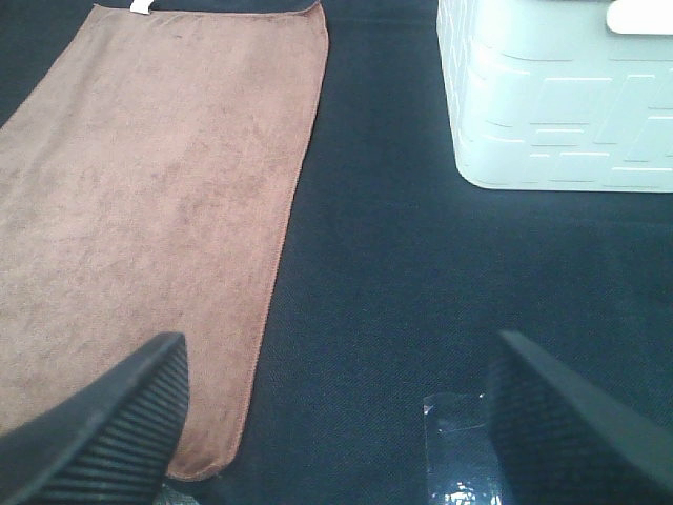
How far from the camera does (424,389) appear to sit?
0.361 m

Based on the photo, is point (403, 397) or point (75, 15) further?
point (75, 15)

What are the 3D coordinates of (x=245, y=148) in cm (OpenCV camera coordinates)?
(-8.8, -8.3, 51.0)

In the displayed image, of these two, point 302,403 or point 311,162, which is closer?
point 302,403

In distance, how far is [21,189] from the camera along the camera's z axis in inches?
19.11

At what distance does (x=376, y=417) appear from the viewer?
35.0cm

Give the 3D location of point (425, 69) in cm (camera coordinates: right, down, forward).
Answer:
(9.8, -18.2, 58.3)

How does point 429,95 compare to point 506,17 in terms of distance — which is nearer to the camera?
point 506,17

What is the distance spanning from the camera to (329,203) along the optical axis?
18.35 inches

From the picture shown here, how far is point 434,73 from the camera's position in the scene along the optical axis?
1.905 feet

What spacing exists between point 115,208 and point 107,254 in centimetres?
5.0

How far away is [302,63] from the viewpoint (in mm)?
594

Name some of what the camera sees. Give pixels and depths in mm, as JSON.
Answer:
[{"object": "cloth", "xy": [168, 200], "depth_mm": 471}]

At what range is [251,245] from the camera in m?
0.438

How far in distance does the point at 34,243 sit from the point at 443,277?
341 millimetres

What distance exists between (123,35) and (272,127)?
25.7 cm

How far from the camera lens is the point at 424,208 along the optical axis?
46.0 centimetres

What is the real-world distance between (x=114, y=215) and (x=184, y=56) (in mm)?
236
